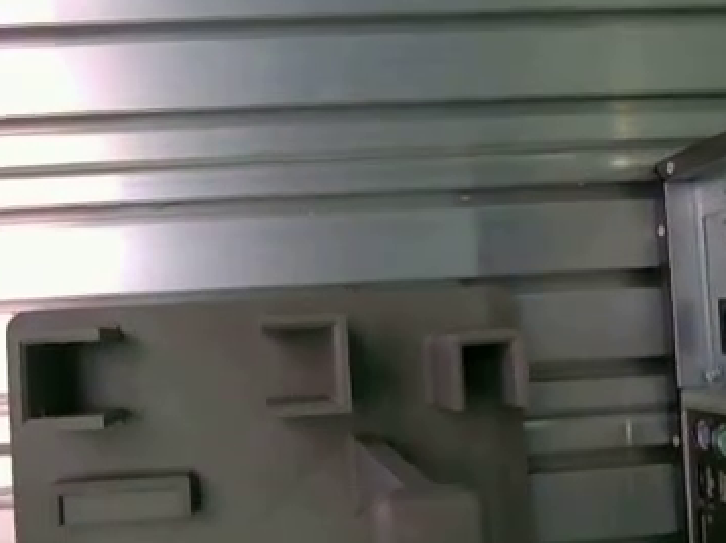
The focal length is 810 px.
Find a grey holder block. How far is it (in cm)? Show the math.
Pixel: (474, 356)
Edge pixels: (427, 372), (527, 369)
Apparent span = √((527 - 427)² + (372 - 369)²) = 100 px
Physical span ≈ 4.2 cm
Distance from the camera = focal length × physical span / apparent span = 810 × 4.2 / 100 = 34.0 cm
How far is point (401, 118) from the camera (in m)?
0.36
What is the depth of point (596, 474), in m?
0.35
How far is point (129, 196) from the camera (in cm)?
34.8
